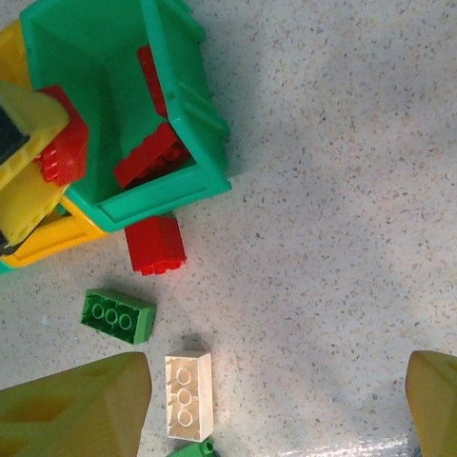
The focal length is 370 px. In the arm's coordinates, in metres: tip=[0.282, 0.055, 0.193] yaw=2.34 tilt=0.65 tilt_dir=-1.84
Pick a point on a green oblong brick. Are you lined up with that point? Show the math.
Green oblong brick: at (118, 314)
Where the gripper would land if lowered straight down: (370, 303)
Offset right in the picture ≈ -0.210 m
Offset up in the picture ≈ -0.014 m
Picture right, in the arm's axes = (cos(yaw), sin(yaw)) = (cos(2.34), sin(2.34)) = (-0.696, 0.718)
Picture up, in the arm's axes = (-sin(yaw), cos(yaw)) = (-0.718, -0.696)
Move = offset right × picture right + offset up × picture up = -0.210 × (-0.696, 0.718) + (-0.014) × (-0.718, -0.696) = (0.156, -0.141) m
Goal = tip + move = (0.282, 0.055) + (0.156, -0.141) = (0.438, -0.086) m
Length of the move = √(0.156² + (-0.141)²) = 0.210 m
Lined up (within 0.02 m)? 0.210 ≥ 0.02, so no
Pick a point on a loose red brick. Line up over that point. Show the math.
Loose red brick: at (157, 242)
Where the gripper would land if lowered straight down: (370, 303)
Offset right in the picture ≈ -0.159 m
Offset up in the picture ≈ 0.046 m
Picture right, in the arm's axes = (cos(yaw), sin(yaw)) = (cos(2.34), sin(2.34)) = (-0.696, 0.718)
Picture up, in the arm's axes = (-sin(yaw), cos(yaw)) = (-0.718, -0.696)
Move = offset right × picture right + offset up × picture up = -0.159 × (-0.696, 0.718) + 0.046 × (-0.718, -0.696) = (0.078, -0.146) m
Goal = tip + move = (0.282, 0.055) + (0.078, -0.146) = (0.360, -0.091) m
Length of the move = √(0.078² + (-0.146)²) = 0.166 m
Lined up before moving (within 0.02 m)? 0.166 ≥ 0.02, so no
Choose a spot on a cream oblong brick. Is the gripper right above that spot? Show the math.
Cream oblong brick: at (188, 396)
Where the gripper would land if lowered straight down: (370, 303)
Offset right in the picture ≈ -0.139 m
Offset up in the picture ≈ -0.074 m
Picture right, in the arm's axes = (cos(yaw), sin(yaw)) = (cos(2.34), sin(2.34)) = (-0.696, 0.718)
Picture up, in the arm's axes = (-sin(yaw), cos(yaw)) = (-0.718, -0.696)
Move = offset right × picture right + offset up × picture up = -0.139 × (-0.696, 0.718) + (-0.074) × (-0.718, -0.696) = (0.150, -0.048) m
Goal = tip + move = (0.282, 0.055) + (0.150, -0.048) = (0.432, 0.007) m
Length of the move = √(0.150² + (-0.048)²) = 0.157 m
Lined up (within 0.02 m)? 0.157 ≥ 0.02, so no
